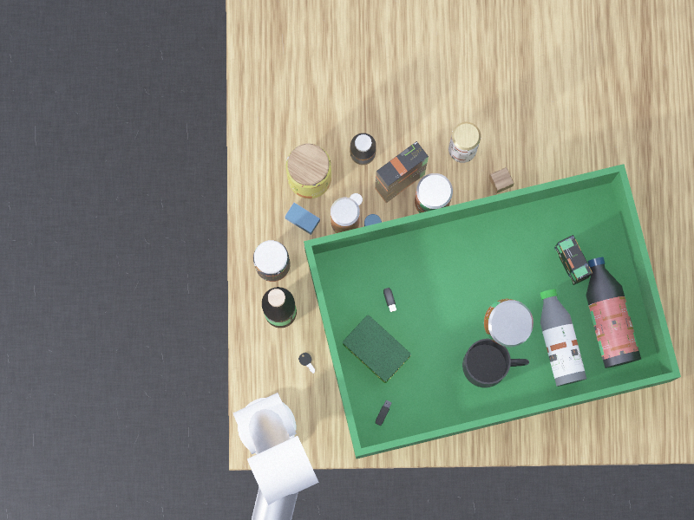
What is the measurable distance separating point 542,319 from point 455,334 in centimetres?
16.6

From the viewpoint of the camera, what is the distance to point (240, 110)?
12.955 feet

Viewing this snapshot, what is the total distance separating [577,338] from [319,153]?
0.59 m

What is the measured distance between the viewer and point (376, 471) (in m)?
4.70

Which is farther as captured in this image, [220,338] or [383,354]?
[220,338]

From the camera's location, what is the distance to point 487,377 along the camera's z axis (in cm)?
387.3

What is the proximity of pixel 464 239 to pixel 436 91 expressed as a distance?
28.8cm

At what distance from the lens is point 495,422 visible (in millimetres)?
3762

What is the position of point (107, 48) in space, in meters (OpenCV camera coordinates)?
(-0.553, -0.489, 4.832)

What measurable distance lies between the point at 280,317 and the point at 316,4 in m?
0.63

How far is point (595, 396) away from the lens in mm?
3755

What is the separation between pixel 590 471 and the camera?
15.416 ft

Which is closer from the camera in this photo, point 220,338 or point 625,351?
point 625,351

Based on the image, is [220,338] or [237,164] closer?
[237,164]

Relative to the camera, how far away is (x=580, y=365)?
3.83 m

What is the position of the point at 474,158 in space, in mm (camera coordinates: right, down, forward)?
(239, -191, 3936)

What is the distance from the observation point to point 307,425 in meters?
3.87

